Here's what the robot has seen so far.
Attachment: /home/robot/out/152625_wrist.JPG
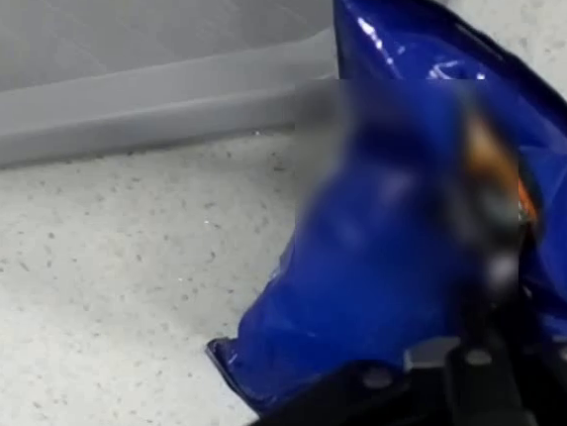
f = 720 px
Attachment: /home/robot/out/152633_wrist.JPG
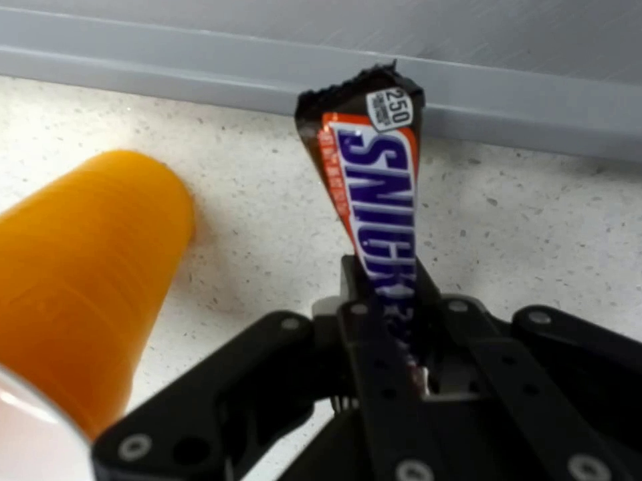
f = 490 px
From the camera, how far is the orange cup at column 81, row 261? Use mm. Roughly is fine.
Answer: 147 millimetres
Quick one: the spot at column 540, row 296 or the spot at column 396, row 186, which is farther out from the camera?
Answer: The spot at column 540, row 296
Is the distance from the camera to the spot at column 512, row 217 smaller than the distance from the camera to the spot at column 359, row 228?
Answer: No
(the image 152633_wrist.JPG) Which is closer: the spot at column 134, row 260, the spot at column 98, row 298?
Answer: The spot at column 98, row 298
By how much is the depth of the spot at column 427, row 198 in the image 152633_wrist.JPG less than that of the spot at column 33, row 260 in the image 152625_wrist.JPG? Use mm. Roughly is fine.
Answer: 83 millimetres
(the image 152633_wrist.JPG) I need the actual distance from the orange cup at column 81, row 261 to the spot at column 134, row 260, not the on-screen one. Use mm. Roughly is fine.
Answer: 22 millimetres
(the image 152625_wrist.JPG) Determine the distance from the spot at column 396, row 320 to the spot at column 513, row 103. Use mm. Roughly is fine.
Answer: 52 millimetres
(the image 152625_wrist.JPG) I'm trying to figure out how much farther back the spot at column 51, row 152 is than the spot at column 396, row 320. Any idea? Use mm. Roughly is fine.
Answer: 85 millimetres
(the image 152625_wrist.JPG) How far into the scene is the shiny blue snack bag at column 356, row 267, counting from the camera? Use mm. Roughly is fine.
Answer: 156 millimetres
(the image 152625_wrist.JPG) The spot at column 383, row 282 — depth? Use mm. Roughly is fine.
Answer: 154 millimetres
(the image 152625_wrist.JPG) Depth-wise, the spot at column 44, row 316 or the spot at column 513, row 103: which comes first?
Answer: The spot at column 513, row 103
